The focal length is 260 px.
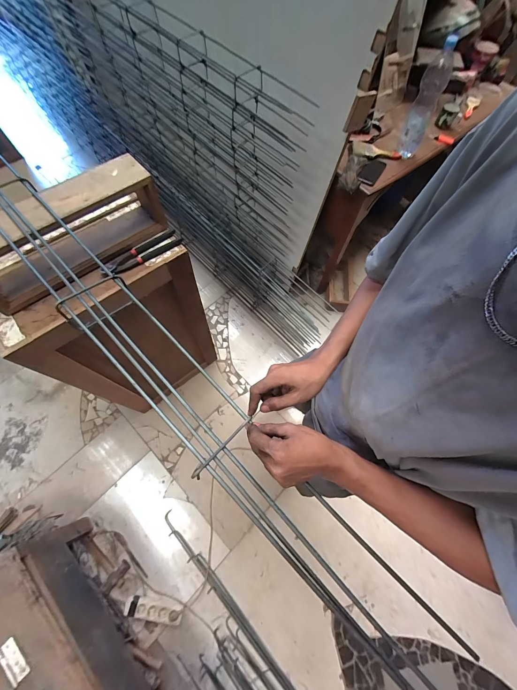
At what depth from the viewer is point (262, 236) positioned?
4.816 ft

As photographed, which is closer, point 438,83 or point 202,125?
point 438,83

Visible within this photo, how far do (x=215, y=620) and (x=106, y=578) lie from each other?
50.8 centimetres

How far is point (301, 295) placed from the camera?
1.686 metres

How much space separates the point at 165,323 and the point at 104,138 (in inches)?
75.10

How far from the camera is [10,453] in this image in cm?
135.1

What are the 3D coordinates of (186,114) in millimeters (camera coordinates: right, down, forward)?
(-313, -1008, 1144)

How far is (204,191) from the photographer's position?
1.516 meters

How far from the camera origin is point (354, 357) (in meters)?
0.407

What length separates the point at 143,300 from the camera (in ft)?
2.466

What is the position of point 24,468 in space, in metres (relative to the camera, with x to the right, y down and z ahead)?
(-1.183, 0.624, 1.320)

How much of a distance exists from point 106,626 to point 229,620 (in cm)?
51.6

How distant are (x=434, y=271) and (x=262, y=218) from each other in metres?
1.247

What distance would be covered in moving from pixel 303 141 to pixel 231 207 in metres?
0.555

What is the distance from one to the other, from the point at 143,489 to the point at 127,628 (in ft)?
1.664

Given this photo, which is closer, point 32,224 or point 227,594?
point 32,224

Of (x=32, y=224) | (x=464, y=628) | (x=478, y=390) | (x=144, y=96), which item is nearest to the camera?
(x=478, y=390)

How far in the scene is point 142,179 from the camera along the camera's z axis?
0.600m

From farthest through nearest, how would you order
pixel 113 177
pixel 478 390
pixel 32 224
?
pixel 113 177
pixel 32 224
pixel 478 390

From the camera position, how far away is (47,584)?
84.4 centimetres

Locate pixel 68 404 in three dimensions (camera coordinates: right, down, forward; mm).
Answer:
(-1032, 325, 1422)

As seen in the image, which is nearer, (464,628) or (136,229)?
(136,229)

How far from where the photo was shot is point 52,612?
809mm
